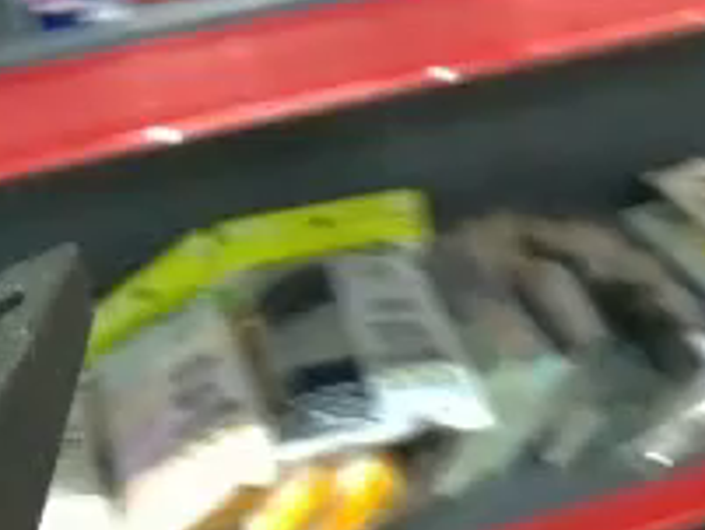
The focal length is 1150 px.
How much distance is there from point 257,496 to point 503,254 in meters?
0.305

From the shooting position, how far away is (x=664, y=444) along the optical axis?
2.734 feet

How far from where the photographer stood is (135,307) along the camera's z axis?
36.19 inches

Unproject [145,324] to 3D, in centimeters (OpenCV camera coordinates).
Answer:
(-16.6, 5.0, 91.1)

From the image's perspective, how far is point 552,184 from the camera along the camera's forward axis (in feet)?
3.362

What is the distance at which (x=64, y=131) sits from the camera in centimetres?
49.7

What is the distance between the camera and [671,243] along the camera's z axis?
38.66 inches

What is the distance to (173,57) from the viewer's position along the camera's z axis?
498 mm

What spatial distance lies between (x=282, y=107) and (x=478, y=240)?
47.1 centimetres

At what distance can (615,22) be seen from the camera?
1.776ft

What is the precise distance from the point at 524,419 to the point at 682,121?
0.366 m

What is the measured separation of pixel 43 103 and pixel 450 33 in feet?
0.589

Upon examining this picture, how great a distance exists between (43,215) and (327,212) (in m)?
0.223

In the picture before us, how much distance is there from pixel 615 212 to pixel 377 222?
0.242m

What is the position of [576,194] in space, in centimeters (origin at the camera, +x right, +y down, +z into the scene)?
(19.9, -6.0, 103.9)

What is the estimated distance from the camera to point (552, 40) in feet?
1.753

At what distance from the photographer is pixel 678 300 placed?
3.005 feet

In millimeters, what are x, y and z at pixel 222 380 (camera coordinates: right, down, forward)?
(-95, 85, 822)
